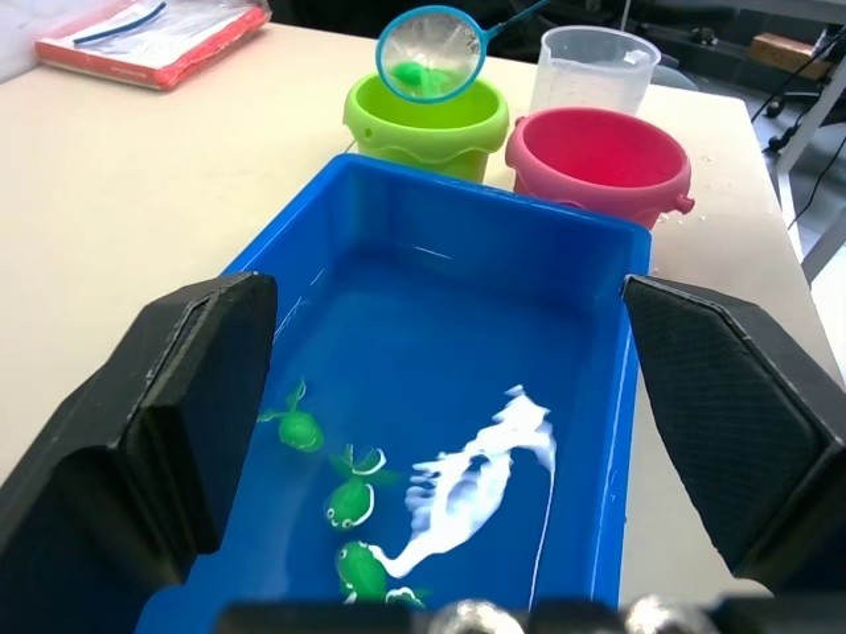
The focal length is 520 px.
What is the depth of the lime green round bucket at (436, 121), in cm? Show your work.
True size ≈ 10.3 cm
Edge pixels: (347, 101), (505, 137)
Apparent size = √((505 - 347)² + (137 - 101)²) = 162 px
Depth = focal length · true size / apparent size = 520 · 10.3 / 162 = 33.1 cm
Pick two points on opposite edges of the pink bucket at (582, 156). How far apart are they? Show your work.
True size ≈ 10.8 cm
Edge pixels: (510, 137), (689, 185)
Apparent size = √((689 - 510)² + (185 - 137)²) = 185 px
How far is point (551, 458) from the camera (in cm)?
23.6
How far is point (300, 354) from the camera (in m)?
0.277
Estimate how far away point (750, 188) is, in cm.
47.7
